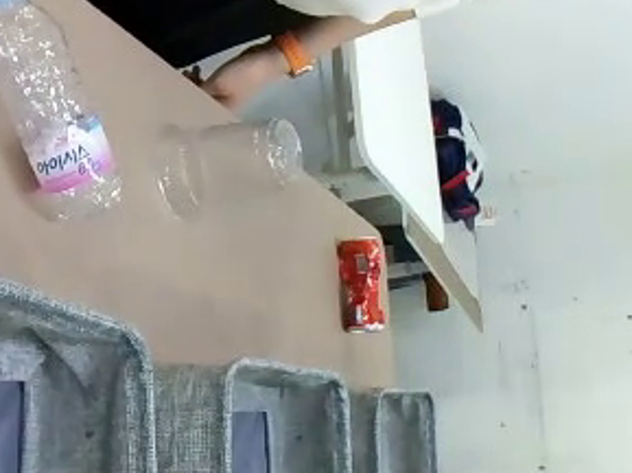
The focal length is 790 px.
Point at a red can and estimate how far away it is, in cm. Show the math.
Location: (359, 255)
Edges: (360, 240), (363, 332)
Apparent size = √((363 - 360)² + (332 - 240)²) = 92 px
Real size ≈ 12.5 cm
Distance from the camera = focal length · real size / apparent size = 790 · 12.5 / 92 = 107.3 cm
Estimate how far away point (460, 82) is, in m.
2.741
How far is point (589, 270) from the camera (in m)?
3.481
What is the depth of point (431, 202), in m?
1.766
